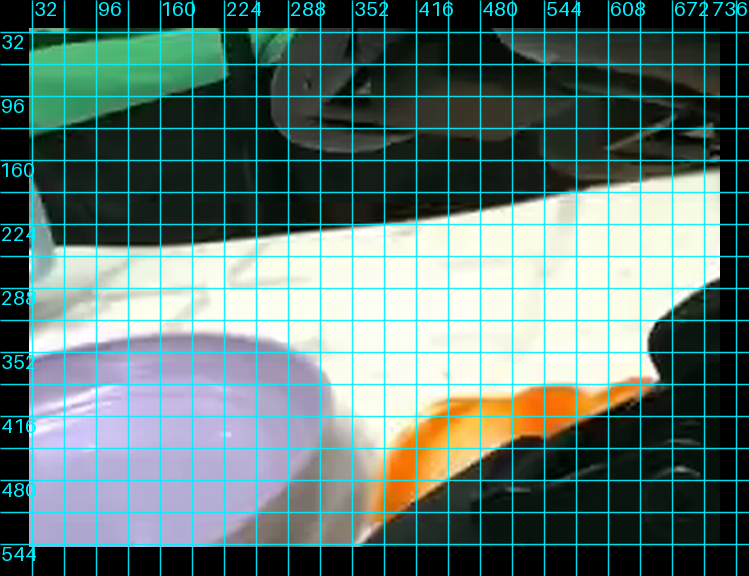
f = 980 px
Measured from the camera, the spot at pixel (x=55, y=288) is 22.7 in away.
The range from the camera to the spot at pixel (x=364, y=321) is 16.9 in.
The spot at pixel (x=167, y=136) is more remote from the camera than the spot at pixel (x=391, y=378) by 19.4 in.
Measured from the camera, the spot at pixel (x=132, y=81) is 34.5 in away.
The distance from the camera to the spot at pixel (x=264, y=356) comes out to 13.8 in.
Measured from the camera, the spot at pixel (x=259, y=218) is 33.1 in away.
